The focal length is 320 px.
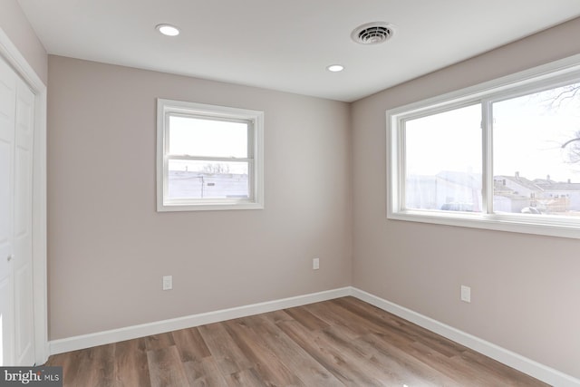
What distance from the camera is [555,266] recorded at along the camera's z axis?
218 cm

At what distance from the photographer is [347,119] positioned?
4.05 metres

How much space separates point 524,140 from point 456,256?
1064mm

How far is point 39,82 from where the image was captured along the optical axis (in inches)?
90.6

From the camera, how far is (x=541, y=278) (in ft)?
7.40

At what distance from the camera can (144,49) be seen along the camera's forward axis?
2510mm

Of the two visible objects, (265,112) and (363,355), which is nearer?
(363,355)

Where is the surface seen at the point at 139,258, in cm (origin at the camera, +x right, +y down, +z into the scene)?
(-136, 59, 291)

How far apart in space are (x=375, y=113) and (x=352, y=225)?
1.37m

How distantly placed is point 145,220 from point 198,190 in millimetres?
584

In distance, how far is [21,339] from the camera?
6.99 feet

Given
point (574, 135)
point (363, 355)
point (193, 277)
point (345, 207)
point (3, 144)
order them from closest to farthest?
point (3, 144) → point (574, 135) → point (363, 355) → point (193, 277) → point (345, 207)

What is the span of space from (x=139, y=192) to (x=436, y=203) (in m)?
2.79

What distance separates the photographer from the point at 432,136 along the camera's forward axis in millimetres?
3188

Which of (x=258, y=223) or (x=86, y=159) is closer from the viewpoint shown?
(x=86, y=159)

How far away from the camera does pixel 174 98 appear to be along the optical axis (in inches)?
120

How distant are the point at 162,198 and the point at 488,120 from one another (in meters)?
2.89

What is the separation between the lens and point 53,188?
2.60m

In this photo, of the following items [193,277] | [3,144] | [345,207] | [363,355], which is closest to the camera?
[3,144]

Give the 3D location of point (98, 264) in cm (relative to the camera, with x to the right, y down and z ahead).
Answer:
(-164, 60, 277)

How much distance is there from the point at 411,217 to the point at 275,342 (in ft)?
5.80

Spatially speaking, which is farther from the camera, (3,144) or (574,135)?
(574,135)

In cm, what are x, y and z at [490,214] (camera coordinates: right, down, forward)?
(163, 17, 263)
